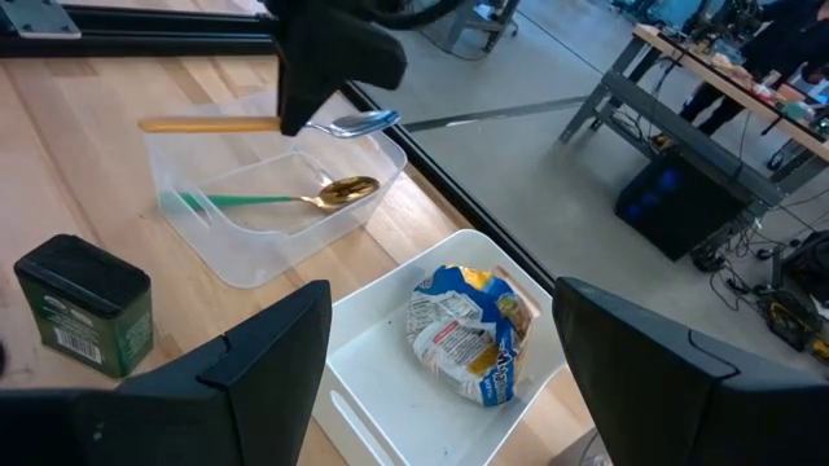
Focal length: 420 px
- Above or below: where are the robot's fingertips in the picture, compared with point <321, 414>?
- Above
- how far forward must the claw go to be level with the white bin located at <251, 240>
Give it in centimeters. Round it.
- Approximately 17 cm
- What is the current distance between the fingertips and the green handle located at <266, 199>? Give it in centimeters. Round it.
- Approximately 35 cm
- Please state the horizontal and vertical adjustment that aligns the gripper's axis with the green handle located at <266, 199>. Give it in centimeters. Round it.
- 16 cm to the left, then 6 cm down
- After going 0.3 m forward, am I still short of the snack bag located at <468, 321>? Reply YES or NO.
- NO
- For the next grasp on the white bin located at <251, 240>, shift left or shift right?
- Left
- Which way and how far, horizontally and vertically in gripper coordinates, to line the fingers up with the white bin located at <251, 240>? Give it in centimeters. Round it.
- 12 cm to the left, then 5 cm down
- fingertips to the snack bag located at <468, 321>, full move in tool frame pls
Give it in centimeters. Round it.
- 3 cm to the right, then 11 cm down, then 17 cm forward
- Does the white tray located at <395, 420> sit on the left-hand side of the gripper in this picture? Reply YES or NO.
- YES
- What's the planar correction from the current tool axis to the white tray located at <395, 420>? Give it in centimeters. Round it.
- 2 cm to the left, then 19 cm down
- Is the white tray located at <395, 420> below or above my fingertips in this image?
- Below
